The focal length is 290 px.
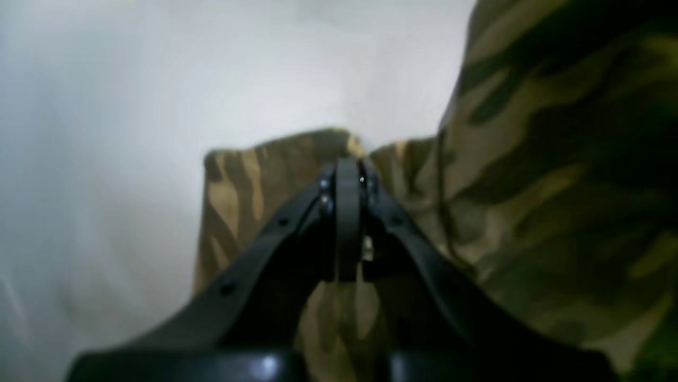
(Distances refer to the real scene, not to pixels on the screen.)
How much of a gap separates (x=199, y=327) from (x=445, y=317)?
0.150 feet

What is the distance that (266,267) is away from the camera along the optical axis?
0.068 metres

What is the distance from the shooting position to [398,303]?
7.9 centimetres

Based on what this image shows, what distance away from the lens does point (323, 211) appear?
3.73 inches

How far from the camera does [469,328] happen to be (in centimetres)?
5.2

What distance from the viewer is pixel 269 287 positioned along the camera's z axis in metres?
0.068

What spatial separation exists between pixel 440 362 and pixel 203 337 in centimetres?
3.9

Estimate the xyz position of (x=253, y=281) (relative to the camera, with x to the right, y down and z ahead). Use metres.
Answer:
(-0.020, 0.019, 0.063)

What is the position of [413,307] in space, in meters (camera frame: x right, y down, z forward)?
(0.017, 0.027, 0.069)

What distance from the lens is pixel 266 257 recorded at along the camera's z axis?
0.231ft

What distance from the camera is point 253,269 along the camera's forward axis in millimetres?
66

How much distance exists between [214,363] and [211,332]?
0.015 m

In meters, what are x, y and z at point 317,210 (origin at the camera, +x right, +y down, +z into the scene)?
(-0.009, 0.005, 0.094)

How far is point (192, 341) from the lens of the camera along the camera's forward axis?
49mm

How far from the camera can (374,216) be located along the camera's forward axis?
0.090 metres
